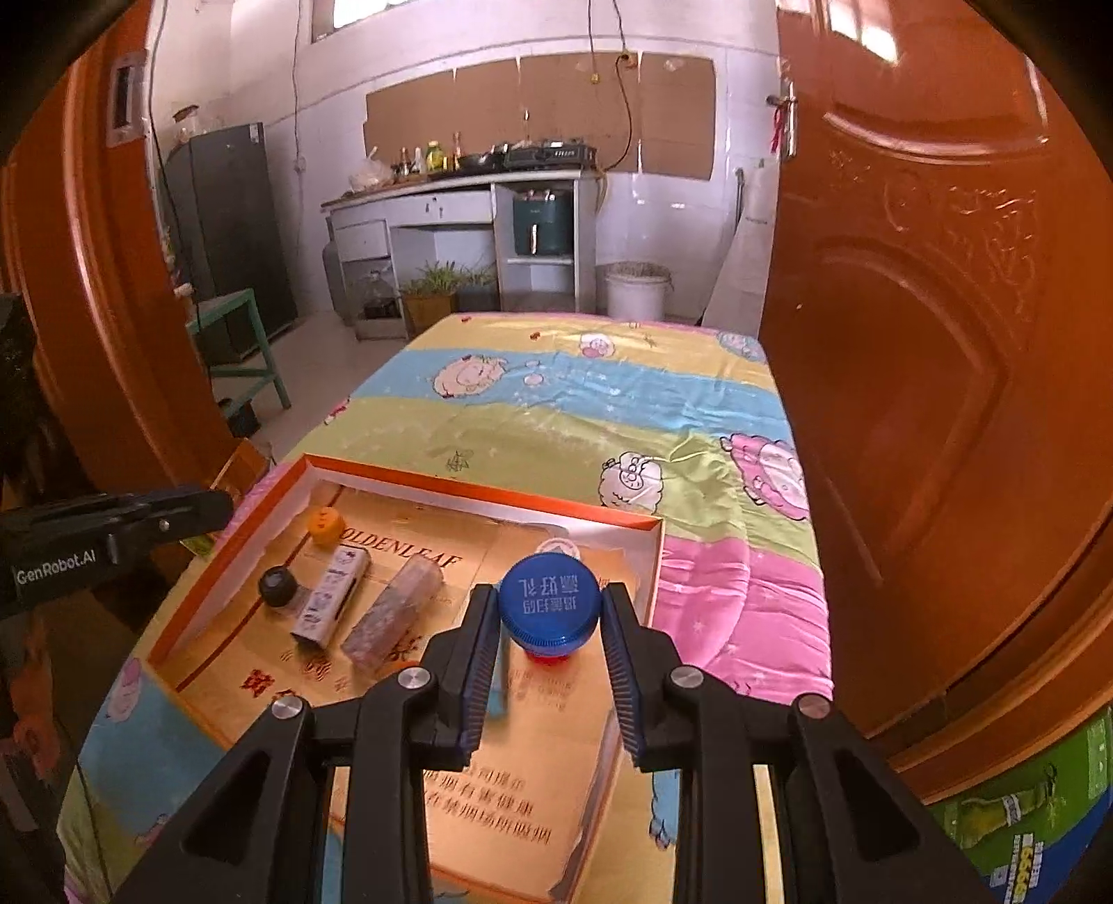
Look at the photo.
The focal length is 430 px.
the blue cap @ column 550, row 597 distance to camera = 11.6 cm
breadth of the blue cap @ column 550, row 597 = 2.8 cm
